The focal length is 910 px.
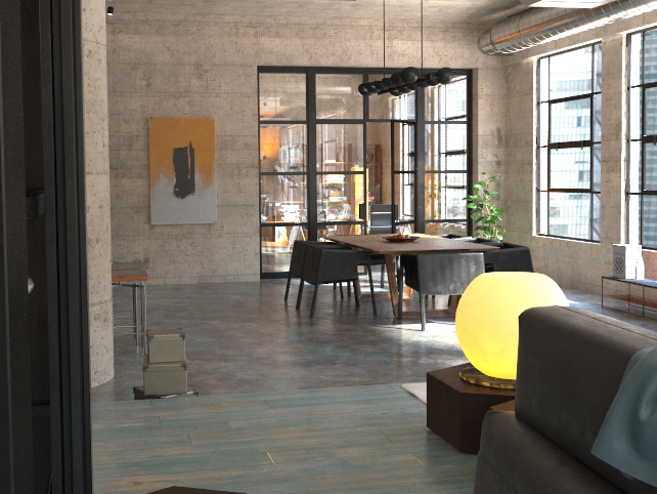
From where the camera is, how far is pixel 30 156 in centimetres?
211

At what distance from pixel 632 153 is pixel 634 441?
9.53m

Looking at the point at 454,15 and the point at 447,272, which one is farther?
the point at 454,15

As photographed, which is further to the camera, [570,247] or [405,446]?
[570,247]

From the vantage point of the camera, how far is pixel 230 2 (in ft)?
38.7

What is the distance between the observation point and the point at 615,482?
2.05 metres

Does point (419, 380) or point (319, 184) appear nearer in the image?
point (419, 380)

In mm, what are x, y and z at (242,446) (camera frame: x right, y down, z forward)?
(-343, 788, 3604)

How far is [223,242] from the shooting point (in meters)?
13.0

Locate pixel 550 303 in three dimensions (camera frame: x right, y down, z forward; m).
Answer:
(0.85, 0.22, 3.54)

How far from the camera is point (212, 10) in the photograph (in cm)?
1236

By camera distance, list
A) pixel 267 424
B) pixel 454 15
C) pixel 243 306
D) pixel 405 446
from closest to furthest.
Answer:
pixel 405 446, pixel 267 424, pixel 243 306, pixel 454 15

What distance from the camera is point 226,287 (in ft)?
40.8

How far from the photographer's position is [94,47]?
650 cm

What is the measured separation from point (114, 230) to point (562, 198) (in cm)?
620

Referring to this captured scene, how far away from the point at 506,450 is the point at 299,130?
11.2 metres

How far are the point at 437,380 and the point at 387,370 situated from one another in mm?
3422

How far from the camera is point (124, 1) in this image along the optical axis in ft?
38.1

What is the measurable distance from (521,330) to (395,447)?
1.16 meters

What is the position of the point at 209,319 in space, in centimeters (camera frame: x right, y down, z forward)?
(-127, 77, 968)

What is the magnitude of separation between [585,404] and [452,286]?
687 cm

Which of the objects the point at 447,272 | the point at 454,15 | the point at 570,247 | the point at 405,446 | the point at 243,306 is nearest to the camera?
the point at 405,446

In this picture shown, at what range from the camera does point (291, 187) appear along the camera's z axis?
1343 centimetres
